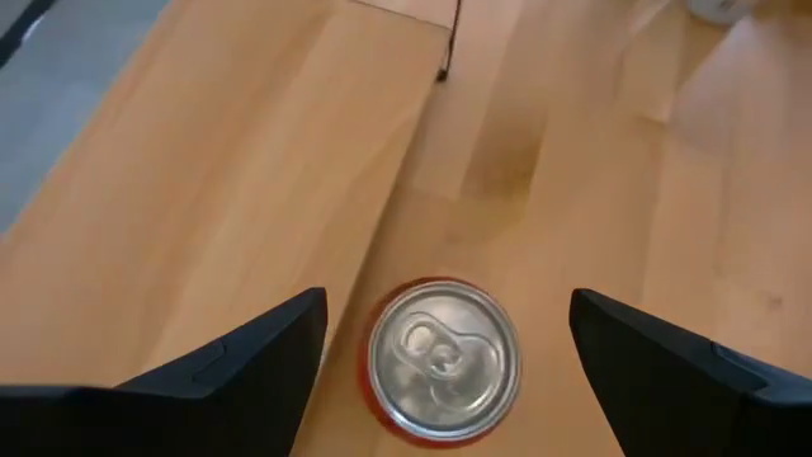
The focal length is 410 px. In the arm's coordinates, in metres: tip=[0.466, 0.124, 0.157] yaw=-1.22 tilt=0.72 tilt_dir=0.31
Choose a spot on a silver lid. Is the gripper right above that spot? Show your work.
Silver lid: at (444, 353)
Spot straight below the gripper: (418, 353)
Gap right in the picture ≈ 0.016 m
Gap up in the picture ≈ 0.000 m
Picture right, in the arm's axes = (cos(yaw), sin(yaw)) = (cos(-1.22), sin(-1.22)) = (0.344, -0.939)
Picture up, in the arm's axes = (-sin(yaw), cos(yaw)) = (0.939, 0.344)
Move = gap right * picture right + gap up * picture up = 0.016 * (0.344, -0.939) + 0.000 * (0.939, 0.344) = (0.006, -0.015) m
Goal = tip + move = (0.466, 0.124) + (0.006, -0.015) = (0.472, 0.109) m
Distance to move = sqrt(0.006^2 + (-0.015)^2) = 0.016 m
Lined up (within 0.02 m)? 0.016 < 0.02, so yes
